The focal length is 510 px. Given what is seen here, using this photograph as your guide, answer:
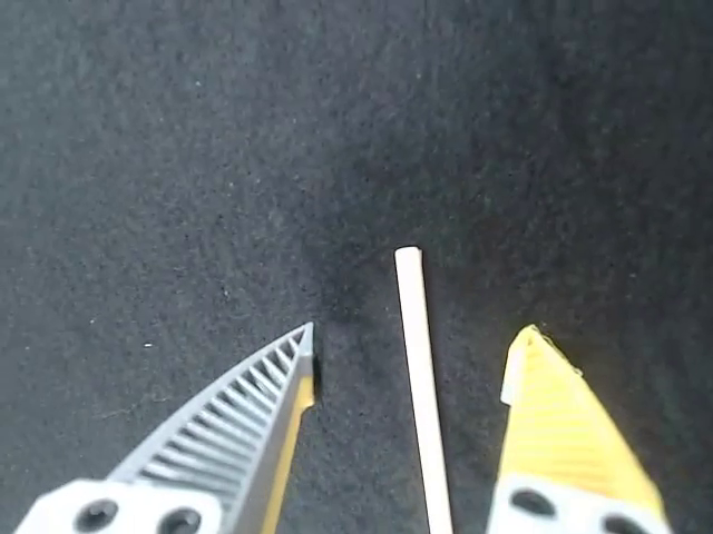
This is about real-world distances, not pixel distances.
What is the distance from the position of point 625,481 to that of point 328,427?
0.088 meters

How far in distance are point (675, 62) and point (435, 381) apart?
0.307 ft

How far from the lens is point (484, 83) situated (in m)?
0.117

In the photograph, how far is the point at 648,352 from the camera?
0.409 ft

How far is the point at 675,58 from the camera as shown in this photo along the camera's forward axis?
0.107 metres

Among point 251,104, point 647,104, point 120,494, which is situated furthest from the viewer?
point 251,104

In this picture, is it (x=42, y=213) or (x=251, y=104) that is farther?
(x=42, y=213)

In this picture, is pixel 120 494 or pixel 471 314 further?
pixel 471 314

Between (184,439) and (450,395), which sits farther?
(450,395)

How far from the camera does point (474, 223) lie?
0.126m

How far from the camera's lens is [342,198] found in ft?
0.434

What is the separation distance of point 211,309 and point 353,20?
0.088 meters

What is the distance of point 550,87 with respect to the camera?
114mm

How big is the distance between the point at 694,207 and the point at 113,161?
14.8 centimetres

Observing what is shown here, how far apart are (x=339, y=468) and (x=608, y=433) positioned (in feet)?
0.285

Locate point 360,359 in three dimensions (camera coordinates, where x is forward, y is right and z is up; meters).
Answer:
(0.144, 0.005, -0.028)

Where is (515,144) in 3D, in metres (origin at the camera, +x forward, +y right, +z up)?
(0.119, 0.040, 0.027)

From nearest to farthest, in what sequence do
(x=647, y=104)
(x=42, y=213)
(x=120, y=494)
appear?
1. (x=120, y=494)
2. (x=647, y=104)
3. (x=42, y=213)

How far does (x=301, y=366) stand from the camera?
0.376 ft

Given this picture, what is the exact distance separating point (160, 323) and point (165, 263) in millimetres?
20

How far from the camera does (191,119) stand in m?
0.136

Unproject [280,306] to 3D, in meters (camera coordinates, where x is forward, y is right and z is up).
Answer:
(0.145, -0.018, -0.013)

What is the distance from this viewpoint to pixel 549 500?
7.4 centimetres
